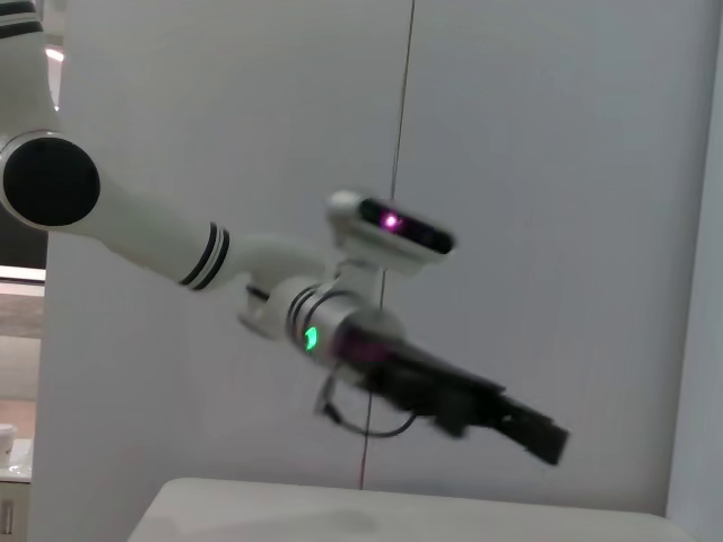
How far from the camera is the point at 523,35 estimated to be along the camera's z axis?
789 millimetres

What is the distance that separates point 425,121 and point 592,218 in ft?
0.752

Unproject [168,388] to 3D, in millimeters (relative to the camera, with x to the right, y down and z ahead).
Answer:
(-228, 132, 785)

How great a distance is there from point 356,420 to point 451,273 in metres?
0.205

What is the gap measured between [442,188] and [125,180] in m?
0.356

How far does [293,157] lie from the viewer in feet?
2.549

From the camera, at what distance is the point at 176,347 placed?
78.2 cm

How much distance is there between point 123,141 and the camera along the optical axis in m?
0.761

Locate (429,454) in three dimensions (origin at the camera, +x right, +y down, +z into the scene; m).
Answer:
(0.072, 0.215, 0.814)

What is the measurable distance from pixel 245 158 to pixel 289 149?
51 millimetres

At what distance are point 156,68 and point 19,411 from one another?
2751 millimetres

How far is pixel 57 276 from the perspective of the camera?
769 millimetres

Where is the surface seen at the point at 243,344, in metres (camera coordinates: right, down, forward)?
(-0.145, 0.082, 0.788)

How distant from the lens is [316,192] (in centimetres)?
78.2

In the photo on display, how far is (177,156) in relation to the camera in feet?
2.516

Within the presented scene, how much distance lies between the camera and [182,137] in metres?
0.766

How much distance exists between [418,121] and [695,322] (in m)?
0.400

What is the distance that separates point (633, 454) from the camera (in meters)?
0.835
